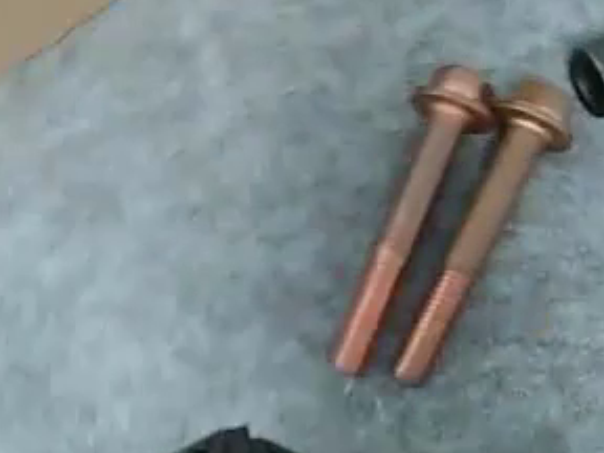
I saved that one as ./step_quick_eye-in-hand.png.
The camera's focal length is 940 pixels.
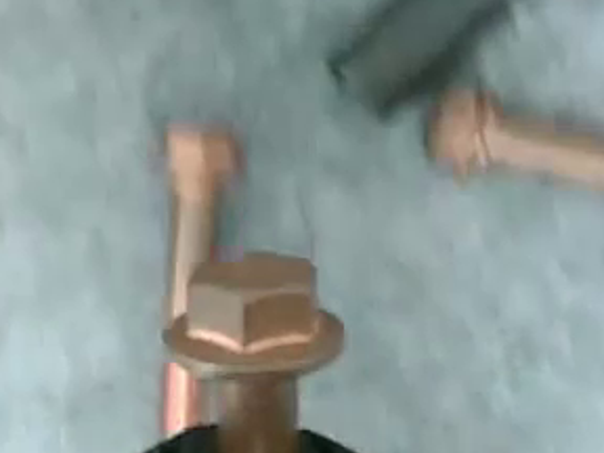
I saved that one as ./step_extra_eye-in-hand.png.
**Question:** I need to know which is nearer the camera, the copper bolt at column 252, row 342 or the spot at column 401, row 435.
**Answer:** The copper bolt at column 252, row 342

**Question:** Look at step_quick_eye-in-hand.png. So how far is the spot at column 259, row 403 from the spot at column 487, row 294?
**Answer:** Around 6.0 centimeters

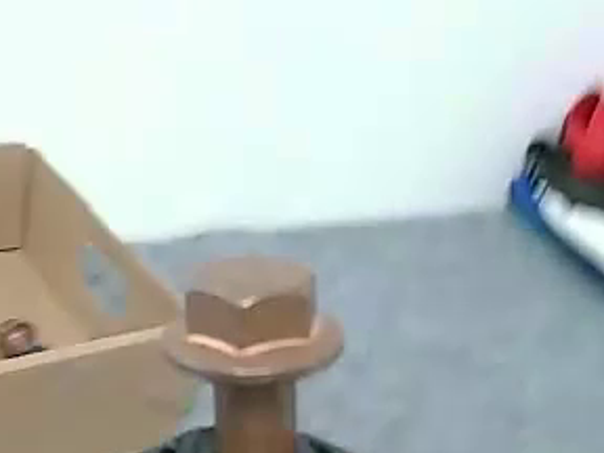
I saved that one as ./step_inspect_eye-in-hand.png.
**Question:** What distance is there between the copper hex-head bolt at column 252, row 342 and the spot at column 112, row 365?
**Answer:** Around 28.1 centimeters

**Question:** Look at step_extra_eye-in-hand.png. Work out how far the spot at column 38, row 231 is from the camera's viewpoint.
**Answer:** Around 20.8 centimeters

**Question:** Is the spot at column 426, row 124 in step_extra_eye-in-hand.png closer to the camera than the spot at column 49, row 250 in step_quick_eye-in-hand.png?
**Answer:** Yes

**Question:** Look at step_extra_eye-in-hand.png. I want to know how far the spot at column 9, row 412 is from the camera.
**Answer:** Around 21.2 centimeters

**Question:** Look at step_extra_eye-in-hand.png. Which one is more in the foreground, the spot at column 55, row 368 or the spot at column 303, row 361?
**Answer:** The spot at column 303, row 361

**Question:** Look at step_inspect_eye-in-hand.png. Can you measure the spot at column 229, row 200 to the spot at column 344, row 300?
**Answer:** Around 10.8 centimeters

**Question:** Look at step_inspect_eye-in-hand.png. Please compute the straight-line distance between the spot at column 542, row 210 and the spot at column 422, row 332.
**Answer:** Around 21.3 centimeters

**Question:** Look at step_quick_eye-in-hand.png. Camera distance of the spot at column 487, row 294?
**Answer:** Around 22.3 centimeters

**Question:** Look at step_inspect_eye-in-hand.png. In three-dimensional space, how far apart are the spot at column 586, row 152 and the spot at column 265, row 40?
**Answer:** Around 28.6 centimeters

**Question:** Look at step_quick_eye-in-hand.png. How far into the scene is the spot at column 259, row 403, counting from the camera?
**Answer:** Around 22.0 centimeters

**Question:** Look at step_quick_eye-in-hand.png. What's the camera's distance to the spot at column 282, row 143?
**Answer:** Around 23.7 centimeters

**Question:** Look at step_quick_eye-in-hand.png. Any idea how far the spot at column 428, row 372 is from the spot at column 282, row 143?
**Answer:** Around 6.8 centimeters

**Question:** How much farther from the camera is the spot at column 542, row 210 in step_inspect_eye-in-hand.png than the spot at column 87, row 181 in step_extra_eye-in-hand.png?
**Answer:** 53.6 centimeters

